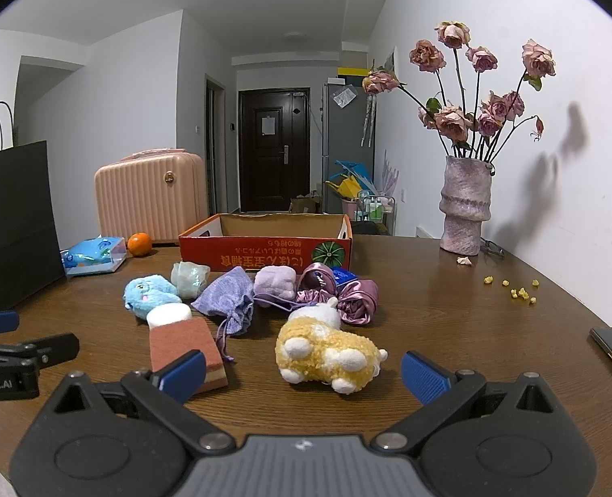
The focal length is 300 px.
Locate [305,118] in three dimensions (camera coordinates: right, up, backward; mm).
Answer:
(-2, 2134, -4621)

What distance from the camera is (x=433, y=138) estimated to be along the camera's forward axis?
139.1 cm

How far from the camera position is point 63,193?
2.758m

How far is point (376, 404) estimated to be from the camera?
0.805 ft

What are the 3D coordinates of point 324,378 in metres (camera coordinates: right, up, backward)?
(0.018, -0.120, -0.259)

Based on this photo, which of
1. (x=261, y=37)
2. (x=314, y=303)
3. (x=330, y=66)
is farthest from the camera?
(x=330, y=66)

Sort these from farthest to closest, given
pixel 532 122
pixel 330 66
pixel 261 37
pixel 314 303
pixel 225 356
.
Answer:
pixel 330 66 → pixel 261 37 → pixel 532 122 → pixel 314 303 → pixel 225 356

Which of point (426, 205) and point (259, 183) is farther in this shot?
point (259, 183)

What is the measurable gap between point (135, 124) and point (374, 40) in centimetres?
266.1

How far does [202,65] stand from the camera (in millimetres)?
3002

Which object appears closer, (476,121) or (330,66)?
(476,121)

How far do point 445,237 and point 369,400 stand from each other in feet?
1.872

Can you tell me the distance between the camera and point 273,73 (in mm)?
4332

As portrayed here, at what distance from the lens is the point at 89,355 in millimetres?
290

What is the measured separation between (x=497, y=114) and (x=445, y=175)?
0.220 m

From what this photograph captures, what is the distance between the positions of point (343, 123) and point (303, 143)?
6.108 feet

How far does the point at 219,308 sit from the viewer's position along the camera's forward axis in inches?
14.06

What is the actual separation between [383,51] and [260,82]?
2708mm

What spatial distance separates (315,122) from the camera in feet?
15.213

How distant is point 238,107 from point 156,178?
14.891ft

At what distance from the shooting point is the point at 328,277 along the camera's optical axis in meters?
0.386

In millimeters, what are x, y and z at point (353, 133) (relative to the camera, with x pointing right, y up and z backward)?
(495, 1230, -3022)

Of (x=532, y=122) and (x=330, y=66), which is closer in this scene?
(x=532, y=122)
